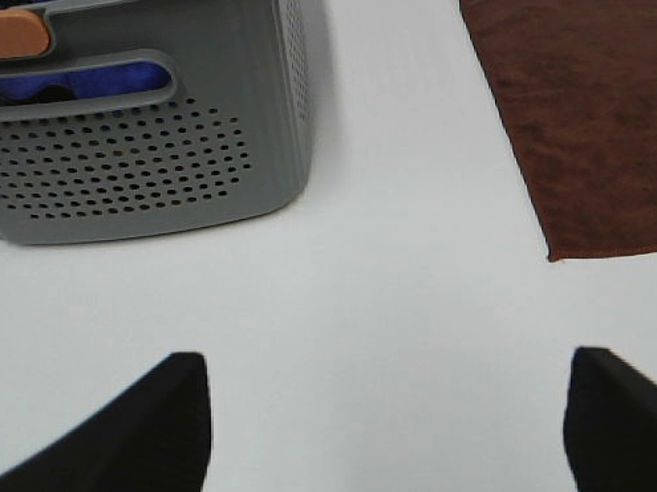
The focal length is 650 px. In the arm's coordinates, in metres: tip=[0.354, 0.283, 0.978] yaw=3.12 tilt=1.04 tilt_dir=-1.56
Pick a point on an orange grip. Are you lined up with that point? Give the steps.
Orange grip: pixel (3, 31)
Going straight down, the gripper lands: below the picture
Error right in the picture ≈ -0.183 m
Error up in the picture ≈ 0.215 m
Picture right, in the arm's axes = (cos(yaw), sin(yaw)) = (cos(3.12), sin(3.12)) = (-1.000, 0.022)
Picture up, in the arm's axes = (-sin(yaw), cos(yaw)) = (-0.022, -1.000)
Move = error right × picture right + error up × picture up = -0.183 × (-1.000, 0.022) + 0.215 × (-0.022, -1.000) = (0.178, -0.219) m
New position = tip + move = (0.354, 0.283) + (0.178, -0.219) = (0.532, 0.064) m
Distance to move = √(0.178² + (-0.219)²) = 0.282 m
Lined up (within 0.02 m)? 0.282 ≥ 0.02, so no
